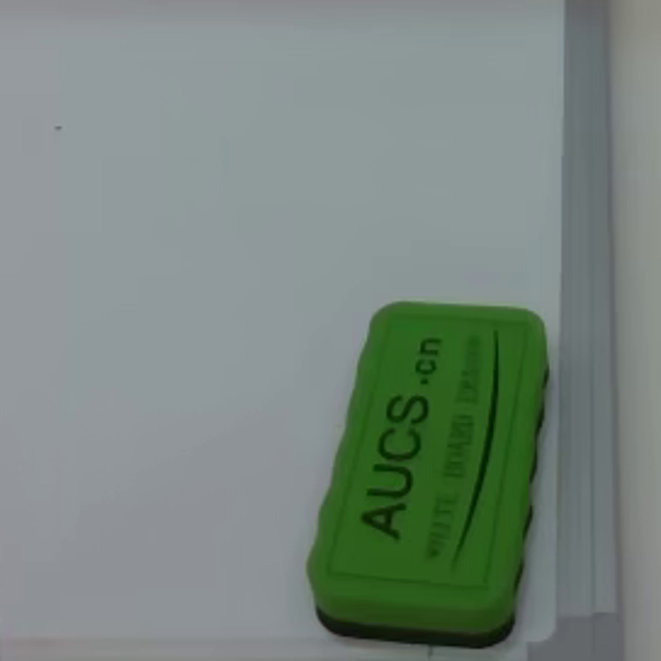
The width of the eraser at [426, 479] is 58mm.
